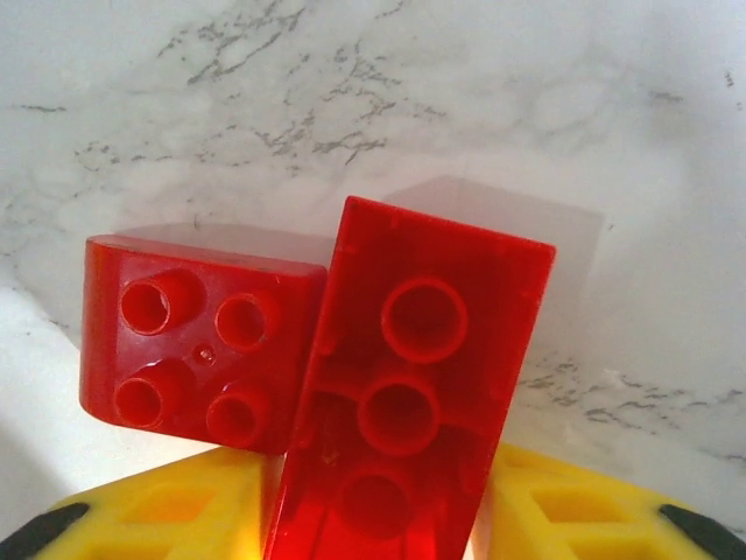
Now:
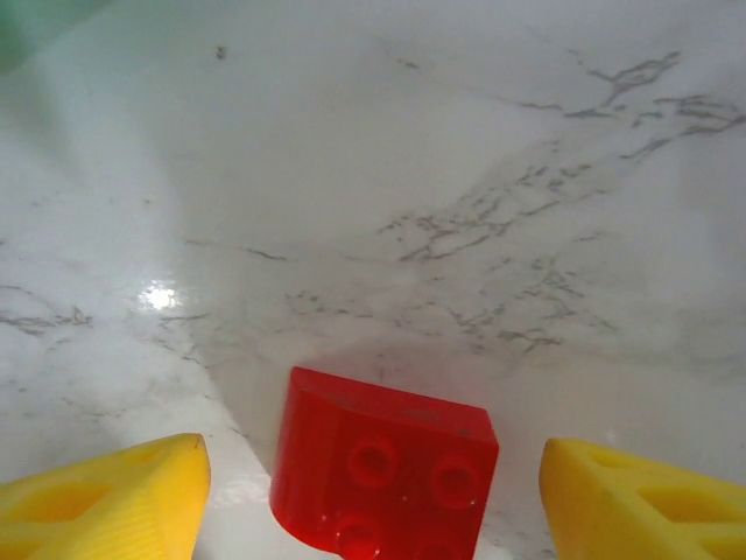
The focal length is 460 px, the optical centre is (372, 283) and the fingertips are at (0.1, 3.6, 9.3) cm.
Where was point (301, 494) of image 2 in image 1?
[91, 361]
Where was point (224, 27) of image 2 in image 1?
out of view
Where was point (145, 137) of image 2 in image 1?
out of view
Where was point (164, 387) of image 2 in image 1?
out of view
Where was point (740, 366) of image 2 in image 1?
[591, 131]
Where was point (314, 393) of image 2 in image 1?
[95, 240]
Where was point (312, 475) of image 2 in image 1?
[100, 336]
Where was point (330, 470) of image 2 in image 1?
[113, 324]
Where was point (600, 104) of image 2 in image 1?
out of view
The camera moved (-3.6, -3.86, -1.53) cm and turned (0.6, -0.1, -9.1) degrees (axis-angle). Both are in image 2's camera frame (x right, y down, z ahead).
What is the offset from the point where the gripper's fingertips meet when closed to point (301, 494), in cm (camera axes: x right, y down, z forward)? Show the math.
Same point in image 1: (91, 361)
Lens distortion: small
With the camera's turn undone = (91, 361) rotated by (-0.6, 0.1, 9.1) degrees = (83, 320)
Parallax in x = 83 - 301 = -218 px
Pixels from centre = 83 - 372 = -289 px
Depth = (focal length * move right - pixels from centre * move ahead) / parallax = (460 * (-3.6) - (-289) * (-1.53)) / (-218) = (-1656 - 442.17) / (-218) = -2098.17 / (-218) = 9.6 cm
Right of the camera = (x - centre x) * depth / focal length = (301 - 372) * 9.6 / 460 = -1.5 cm
Down from the camera = (y - centre y) * depth / focal length = (494 - 283) * 9.6 / 460 = 4.4 cm
Offset = (right, down, depth) - fingertips = (-1.5, 4.4, 9.6) - (0.1, 3.6, 9.3) = (-1.6, 0.8, 0.3) cm
If I closed now, would that point be between the fingertips? yes
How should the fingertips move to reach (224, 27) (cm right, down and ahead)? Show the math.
Same point in image 1: out of view, so can't triangulate
Depth ≈ 10.6 cm
Right of the camera = (x - centre x) * depth / focal length = (224 - 372) * 10.6 / 460 = -3.4 cm
Down from the camera = (y - centre y) * depth / focal length = (27 - 283) * 10.6 / 460 = -5.9 cm
Offset = (right, down, depth) - fingertips = (-3.4, -5.9, 10.6) - (0.1, 3.6, 9.3) = (-3.5, -9.5, 1.3) cm
If I closed now, would that point be between the fingertips? no
